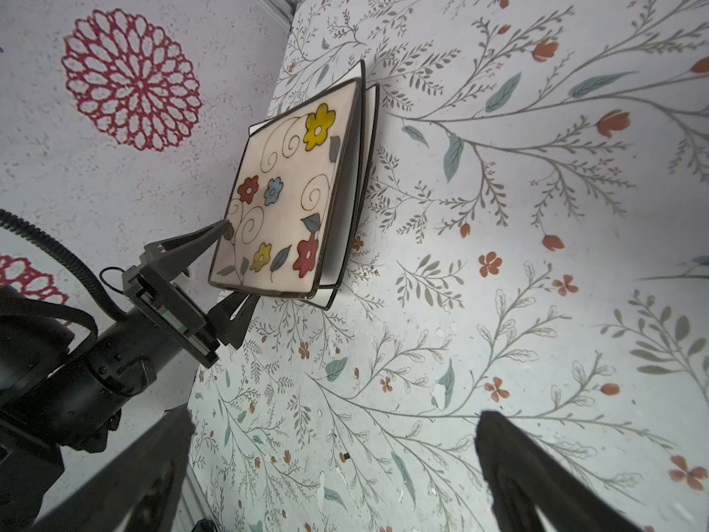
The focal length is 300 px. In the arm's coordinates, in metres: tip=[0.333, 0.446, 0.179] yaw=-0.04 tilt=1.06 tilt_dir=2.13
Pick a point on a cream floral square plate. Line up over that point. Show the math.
Cream floral square plate: pixel (269, 256)
Going straight down, the gripper lands at: (497, 397)
Error right in the picture ≈ -0.201 m
Error up in the picture ≈ 0.133 m
Picture right, in the arm's axes = (cos(yaw), sin(yaw)) = (cos(-0.04), sin(-0.04)) = (0.999, -0.040)
Picture up, in the arm's axes = (-sin(yaw), cos(yaw)) = (0.040, 0.999)
Move = error right × picture right + error up × picture up = -0.201 × (0.999, -0.040) + 0.133 × (0.040, 0.999) = (-0.195, 0.141) m
Goal = tip + move = (0.333, 0.446) + (-0.195, 0.141) = (0.138, 0.587) m
Distance to move = √((-0.195)² + 0.141²) = 0.241 m
Lined up before the move (within 0.02 m)? 0.241 ≥ 0.02, so no
